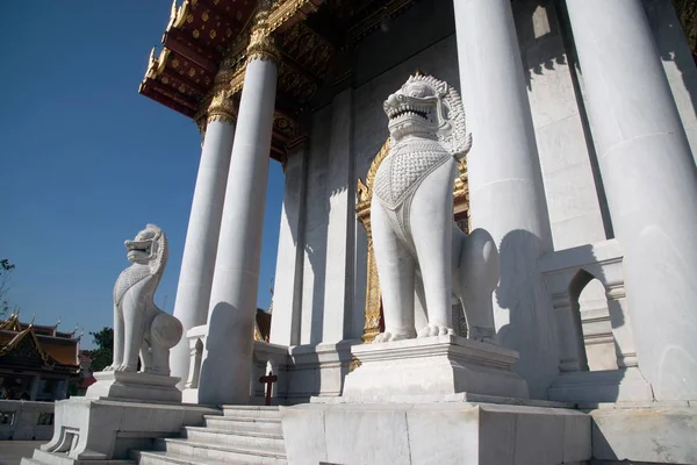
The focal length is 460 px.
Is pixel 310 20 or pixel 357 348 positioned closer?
pixel 357 348

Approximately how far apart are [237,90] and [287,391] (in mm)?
7281

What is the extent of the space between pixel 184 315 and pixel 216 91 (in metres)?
5.89

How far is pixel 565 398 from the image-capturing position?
12.7 ft

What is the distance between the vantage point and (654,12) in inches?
281

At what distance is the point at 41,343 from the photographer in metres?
25.6

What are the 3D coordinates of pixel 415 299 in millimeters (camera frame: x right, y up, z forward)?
(522, -522, 3611)

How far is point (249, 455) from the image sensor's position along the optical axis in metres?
4.70

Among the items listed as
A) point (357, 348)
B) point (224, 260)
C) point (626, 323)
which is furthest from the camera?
point (224, 260)

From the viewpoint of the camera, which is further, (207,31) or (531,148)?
(207,31)

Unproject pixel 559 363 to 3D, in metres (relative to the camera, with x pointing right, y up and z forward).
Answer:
(1.93, -1.19, 4.22)

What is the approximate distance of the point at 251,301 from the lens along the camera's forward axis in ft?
26.9

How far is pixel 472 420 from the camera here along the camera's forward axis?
218 cm

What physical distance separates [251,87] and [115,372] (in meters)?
6.14

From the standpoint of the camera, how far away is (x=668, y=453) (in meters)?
2.95

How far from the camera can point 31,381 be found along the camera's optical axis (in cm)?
2275

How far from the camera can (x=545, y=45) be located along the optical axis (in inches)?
330

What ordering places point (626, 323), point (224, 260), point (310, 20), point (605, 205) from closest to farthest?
1. point (626, 323)
2. point (605, 205)
3. point (224, 260)
4. point (310, 20)

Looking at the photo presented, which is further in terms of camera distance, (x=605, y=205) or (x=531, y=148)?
(x=605, y=205)

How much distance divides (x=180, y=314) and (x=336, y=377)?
3571 millimetres

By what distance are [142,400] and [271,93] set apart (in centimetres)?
642

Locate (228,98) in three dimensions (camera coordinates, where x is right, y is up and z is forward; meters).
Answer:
(-3.07, 3.42, 11.79)

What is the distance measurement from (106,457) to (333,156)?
824 cm
